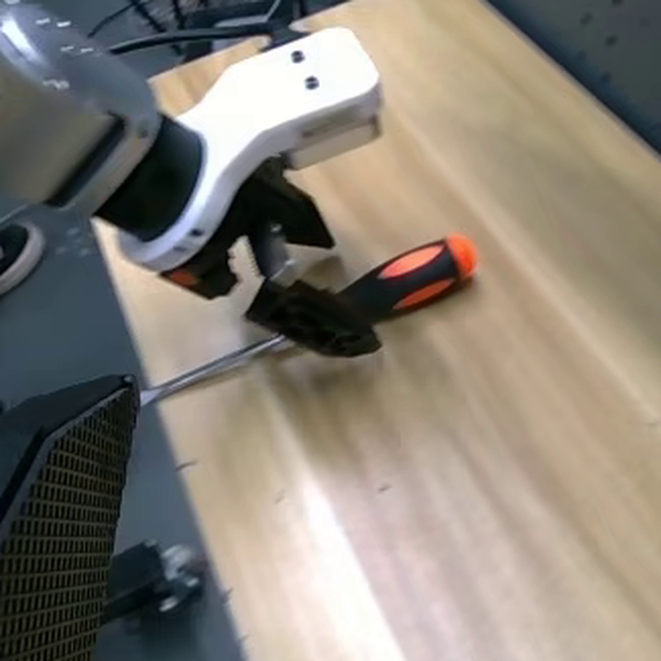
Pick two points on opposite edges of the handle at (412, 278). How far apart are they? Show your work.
Real span: about 2.6 cm
Edge pixels: (401, 254), (424, 304)
Span in the image = sqrt((424 - 401)^2 + (304 - 254)^2) = 55 px
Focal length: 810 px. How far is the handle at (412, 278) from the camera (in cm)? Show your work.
Depth = focal length * real span / span in the image = 810 * 2.6 / 55 = 38.3 cm
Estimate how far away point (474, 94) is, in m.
0.494
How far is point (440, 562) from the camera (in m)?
0.318
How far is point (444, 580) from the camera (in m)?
0.313
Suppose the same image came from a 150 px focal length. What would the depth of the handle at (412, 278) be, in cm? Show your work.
Depth = focal length * real span / span in the image = 150 * 2.6 / 55 = 7.1 cm
